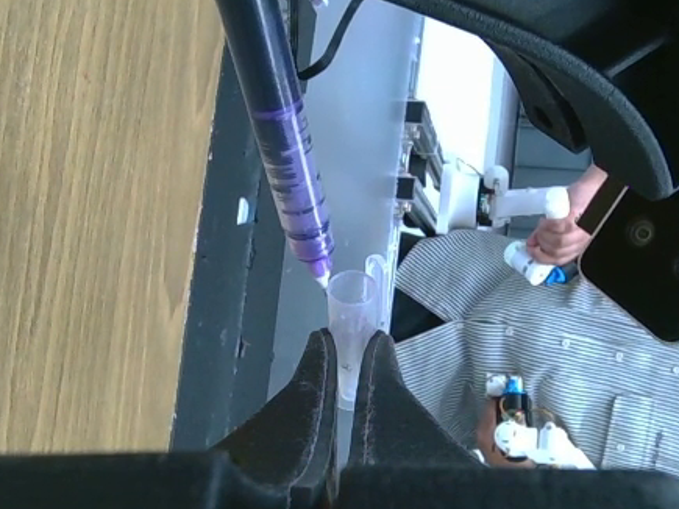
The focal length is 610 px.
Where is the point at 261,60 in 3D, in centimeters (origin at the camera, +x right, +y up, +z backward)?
(-1.2, 3.1, -9.9)

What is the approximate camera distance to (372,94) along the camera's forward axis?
0.682 meters

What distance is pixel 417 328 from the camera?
3.586 ft

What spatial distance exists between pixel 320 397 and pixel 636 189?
0.294 feet

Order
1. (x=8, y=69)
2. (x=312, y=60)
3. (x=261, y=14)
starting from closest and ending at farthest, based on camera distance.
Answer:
(x=261, y=14)
(x=8, y=69)
(x=312, y=60)

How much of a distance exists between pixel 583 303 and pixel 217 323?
774mm

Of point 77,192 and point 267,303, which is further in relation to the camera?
point 267,303

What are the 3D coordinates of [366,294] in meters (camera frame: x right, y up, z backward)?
(0.006, -0.009, -0.133)

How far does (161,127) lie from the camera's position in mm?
302

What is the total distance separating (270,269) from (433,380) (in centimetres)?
70.1

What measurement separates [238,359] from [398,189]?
506mm

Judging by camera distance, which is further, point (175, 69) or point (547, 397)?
point (547, 397)

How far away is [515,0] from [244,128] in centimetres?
30.0

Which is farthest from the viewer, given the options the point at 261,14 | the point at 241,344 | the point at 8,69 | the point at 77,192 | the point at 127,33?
the point at 241,344

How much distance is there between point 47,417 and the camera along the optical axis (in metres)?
0.243

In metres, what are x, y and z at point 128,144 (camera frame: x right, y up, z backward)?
(-0.093, 0.049, -0.279)

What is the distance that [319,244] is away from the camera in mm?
123

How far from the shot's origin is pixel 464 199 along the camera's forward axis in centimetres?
109.5

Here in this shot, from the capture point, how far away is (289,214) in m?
0.118

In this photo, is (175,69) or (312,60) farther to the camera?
(312,60)

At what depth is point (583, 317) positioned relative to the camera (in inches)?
38.44

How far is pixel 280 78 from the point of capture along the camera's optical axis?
10.1 cm

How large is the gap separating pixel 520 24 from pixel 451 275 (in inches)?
38.96
